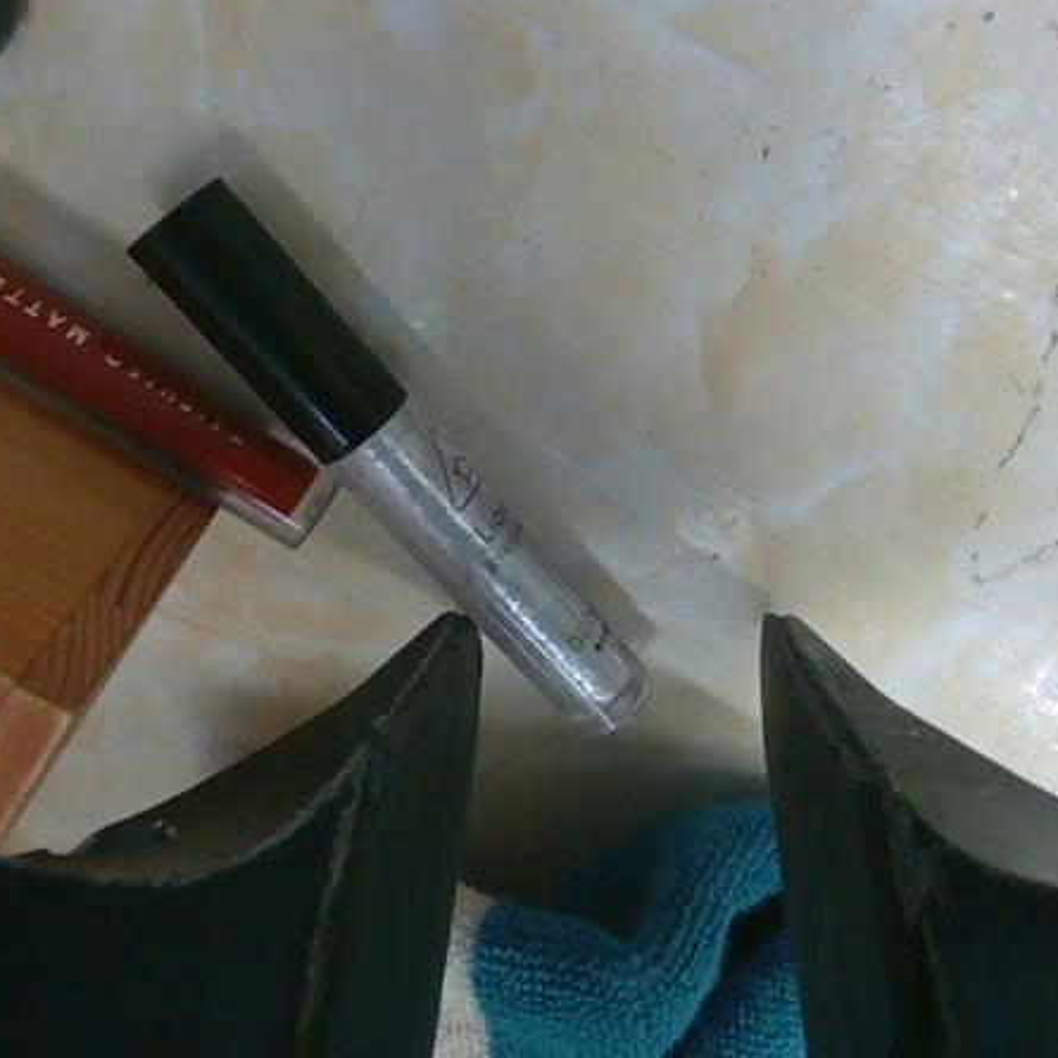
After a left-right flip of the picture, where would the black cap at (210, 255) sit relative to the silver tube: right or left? right
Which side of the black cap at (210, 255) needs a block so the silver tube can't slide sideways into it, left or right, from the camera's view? right
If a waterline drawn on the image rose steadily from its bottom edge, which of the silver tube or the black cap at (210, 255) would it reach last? the black cap
